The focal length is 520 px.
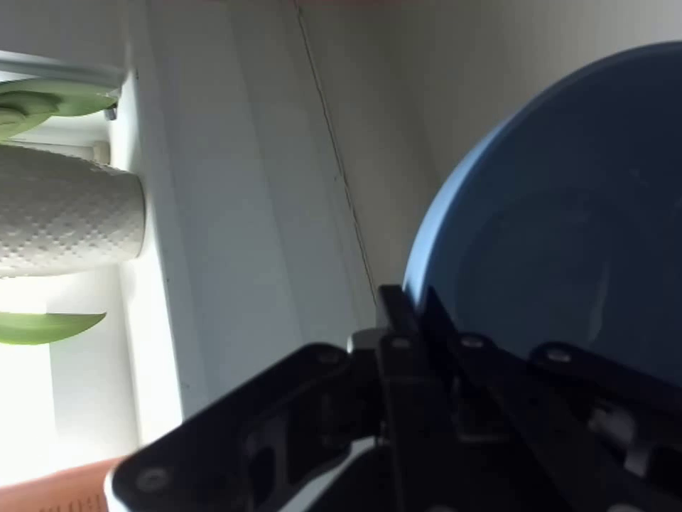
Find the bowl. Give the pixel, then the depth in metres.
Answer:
[595,207], 0.182 metres

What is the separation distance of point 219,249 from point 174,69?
5.80 inches

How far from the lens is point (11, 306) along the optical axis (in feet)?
1.132

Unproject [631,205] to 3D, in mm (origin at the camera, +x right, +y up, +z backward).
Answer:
(98, 17, -182)

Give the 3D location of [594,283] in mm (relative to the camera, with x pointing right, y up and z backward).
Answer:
(88, -10, -187)

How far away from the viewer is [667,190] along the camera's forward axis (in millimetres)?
177

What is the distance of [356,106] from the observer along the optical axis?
1.577ft

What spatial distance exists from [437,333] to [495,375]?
3.1cm

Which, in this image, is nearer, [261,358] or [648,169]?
[648,169]

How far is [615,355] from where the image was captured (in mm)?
188

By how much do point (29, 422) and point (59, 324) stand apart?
8.8 cm

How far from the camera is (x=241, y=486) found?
0.085 metres

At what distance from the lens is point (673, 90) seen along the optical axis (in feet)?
0.505

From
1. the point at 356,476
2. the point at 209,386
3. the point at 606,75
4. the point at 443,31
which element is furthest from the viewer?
the point at 443,31

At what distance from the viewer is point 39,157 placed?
306 mm

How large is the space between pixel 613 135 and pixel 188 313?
0.794 feet

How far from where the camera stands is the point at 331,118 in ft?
1.501

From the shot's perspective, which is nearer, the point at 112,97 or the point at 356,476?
the point at 356,476
